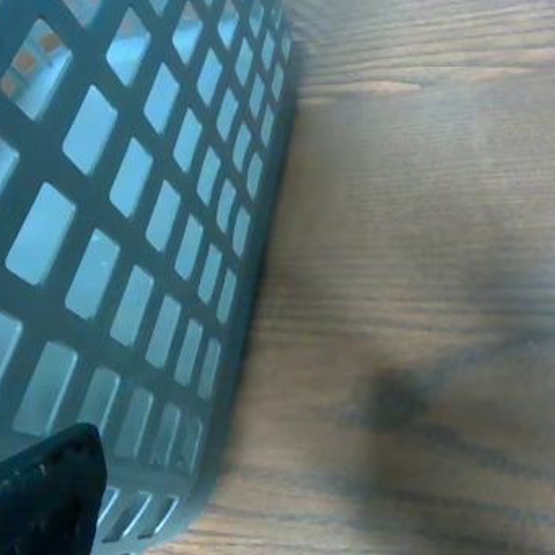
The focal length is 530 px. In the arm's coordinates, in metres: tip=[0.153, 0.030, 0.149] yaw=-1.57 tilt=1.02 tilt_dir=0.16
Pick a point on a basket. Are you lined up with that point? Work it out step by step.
Basket: at (59, 106)
Where the gripper would land if lowered vertically: (435, 524)
Error right in the picture ~ -0.072 m
Error up in the picture ~ 0.084 m
Picture right, in the arm's axes = (cos(yaw), sin(yaw)) = (cos(-1.57), sin(-1.57)) = (0.001, -1.000)
Picture up, in the arm's axes = (-sin(yaw), cos(yaw)) = (1.000, 0.001)
Move = error right * picture right + error up * picture up = -0.072 * (0.001, -1.000) + 0.084 * (1.000, 0.001) = (0.084, 0.072) m
Target = tip + move = (0.153, 0.030) + (0.084, 0.072) = (0.237, 0.102) m
Length of the move = sqrt(0.084**2 + 0.072**2) = 0.111 m
Lined up (within 0.02 m)? 0.111 >= 0.02, so no
